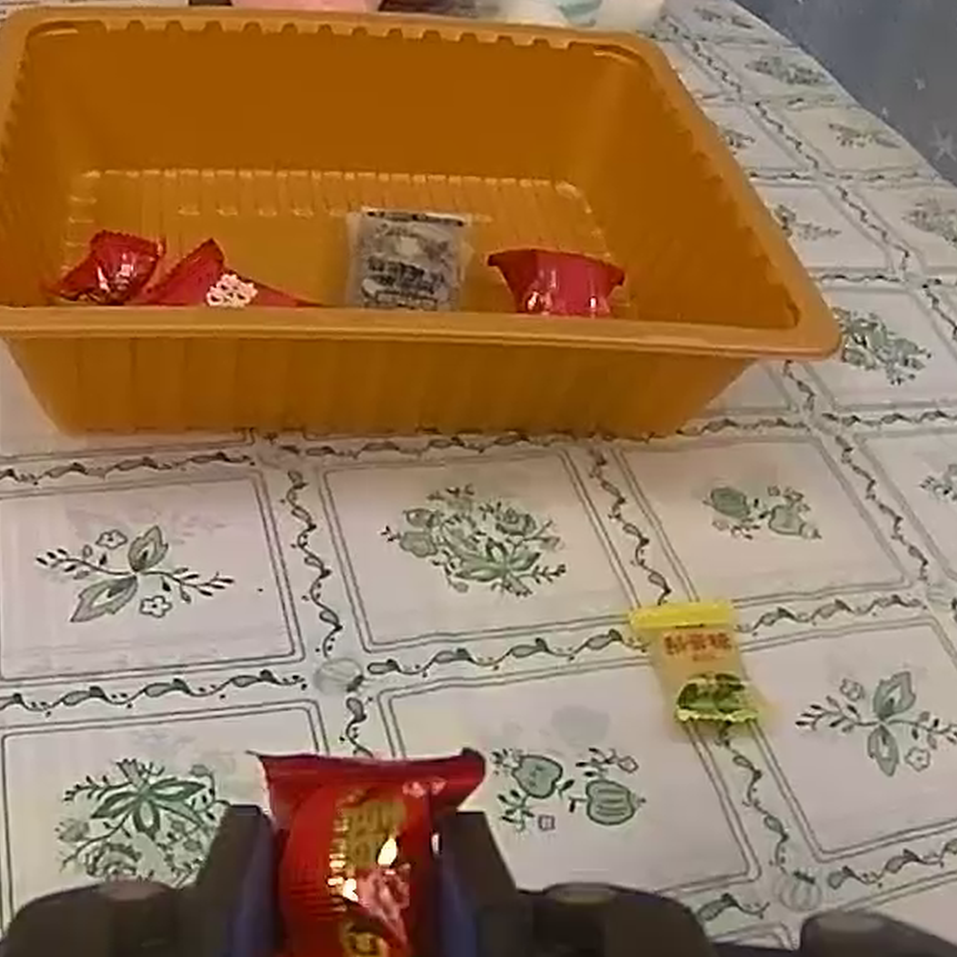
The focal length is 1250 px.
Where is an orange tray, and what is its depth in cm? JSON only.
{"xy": [381, 375], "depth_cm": 36.4}
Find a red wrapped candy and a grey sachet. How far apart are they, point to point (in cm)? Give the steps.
Red wrapped candy: pixel (357, 899), depth ≈ 13.6 cm
Grey sachet: pixel (405, 258), depth ≈ 42.6 cm
Gap across the image ≈ 13.8 cm
Depth gap = 42.6 − 13.6 = 29.0 cm
Distance = √(gap across the image² + depth gap²) = √(13.8² + 29.0²) = 32.1 cm
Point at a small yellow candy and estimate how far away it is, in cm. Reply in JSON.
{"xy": [699, 668], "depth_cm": 32.7}
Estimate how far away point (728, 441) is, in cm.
41.5
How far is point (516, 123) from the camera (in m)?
0.497
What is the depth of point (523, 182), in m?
0.512
